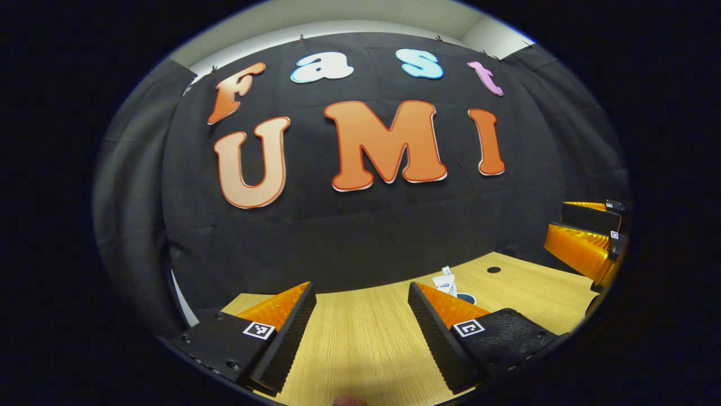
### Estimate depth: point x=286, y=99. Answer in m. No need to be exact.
Measured from the camera, point x=286, y=99 is 0.52 metres away.

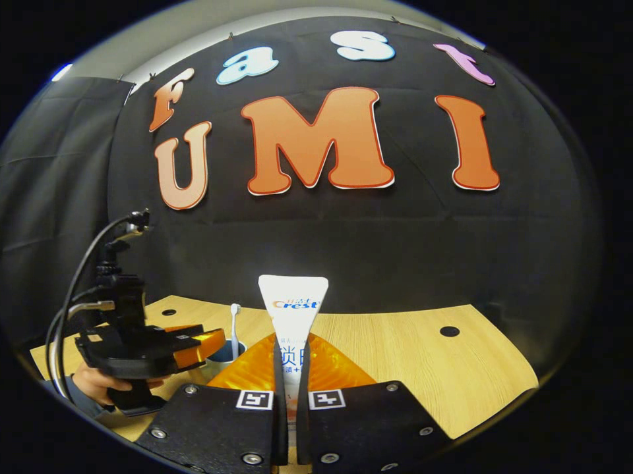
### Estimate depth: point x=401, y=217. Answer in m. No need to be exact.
Measured from the camera, point x=401, y=217 is 0.47 metres away.

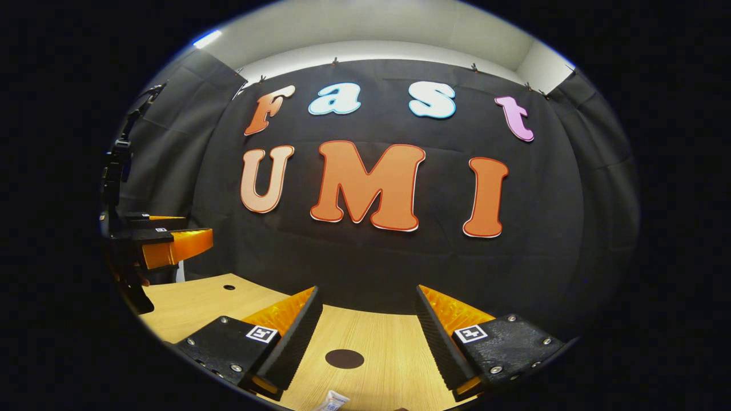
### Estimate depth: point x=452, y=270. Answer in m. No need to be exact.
Measured from the camera, point x=452, y=270 is 0.55 metres away.

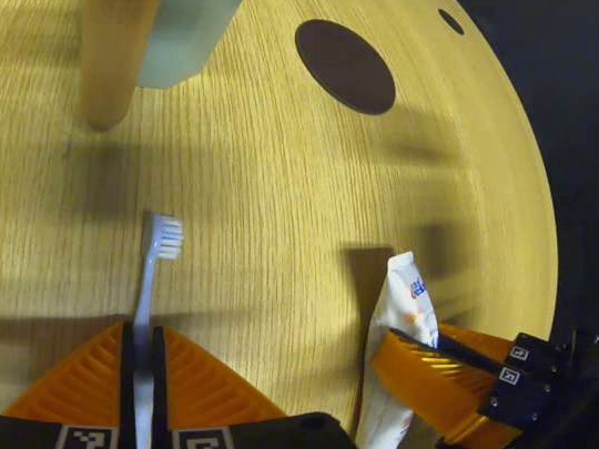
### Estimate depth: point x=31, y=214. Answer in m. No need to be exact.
Measured from the camera, point x=31, y=214 is 0.14 metres away.

